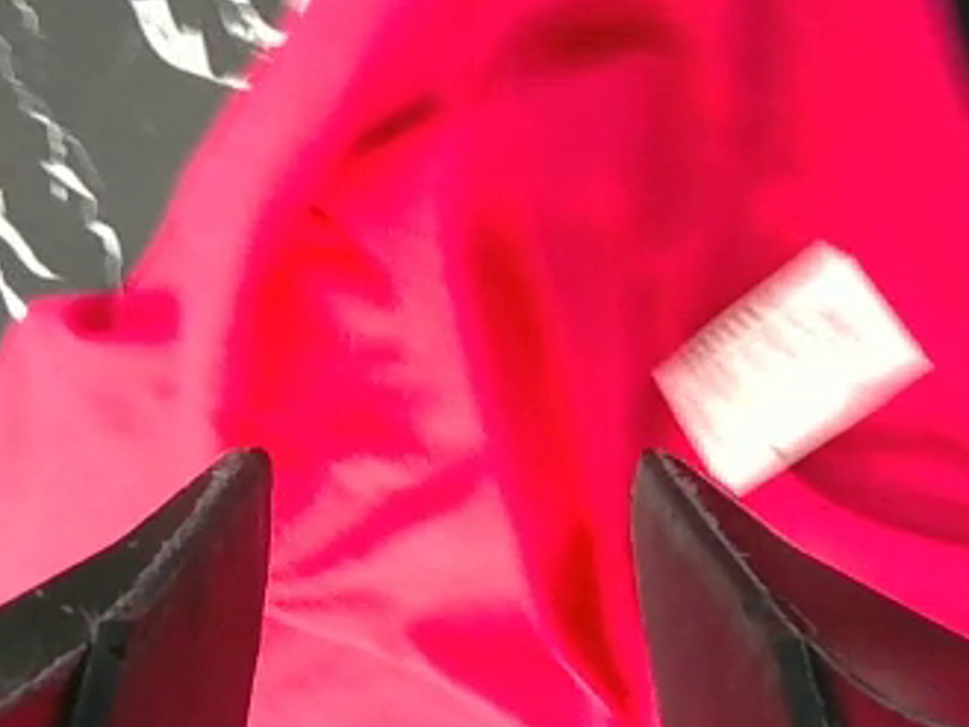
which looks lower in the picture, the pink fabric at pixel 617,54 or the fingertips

In the picture, the fingertips appear lower than the pink fabric at pixel 617,54.

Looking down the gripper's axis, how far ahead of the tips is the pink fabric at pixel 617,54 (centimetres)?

Roughly 6.6 centimetres.

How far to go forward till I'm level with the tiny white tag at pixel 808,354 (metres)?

Looks like 0.049 metres.

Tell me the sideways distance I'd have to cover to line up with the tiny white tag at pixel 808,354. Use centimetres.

About 6.4 centimetres to the right, I think.

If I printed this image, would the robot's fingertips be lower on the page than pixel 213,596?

No.

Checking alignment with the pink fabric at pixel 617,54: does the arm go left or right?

right

